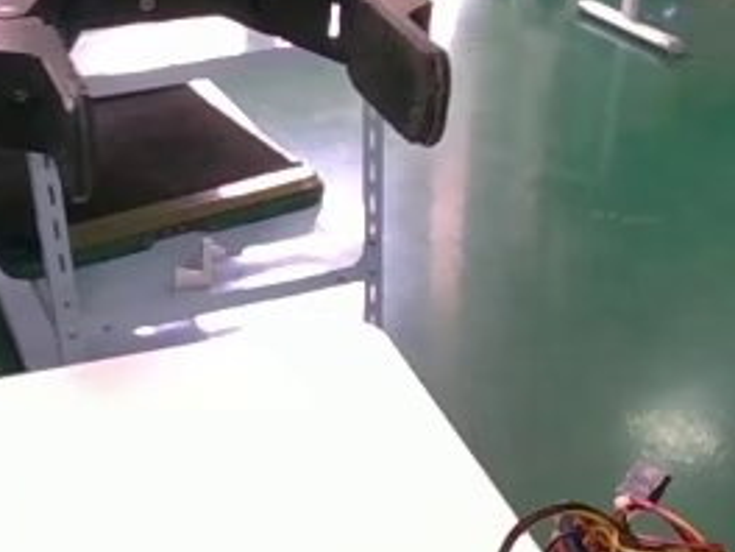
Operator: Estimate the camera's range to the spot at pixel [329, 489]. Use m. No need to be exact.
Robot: 0.99 m
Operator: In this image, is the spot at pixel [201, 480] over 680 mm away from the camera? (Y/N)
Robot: Y
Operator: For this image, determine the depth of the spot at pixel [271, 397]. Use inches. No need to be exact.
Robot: 43 in
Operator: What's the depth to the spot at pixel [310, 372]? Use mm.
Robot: 1138 mm
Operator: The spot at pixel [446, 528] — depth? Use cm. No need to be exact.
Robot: 95 cm
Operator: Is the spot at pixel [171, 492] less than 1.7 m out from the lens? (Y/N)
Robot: Y
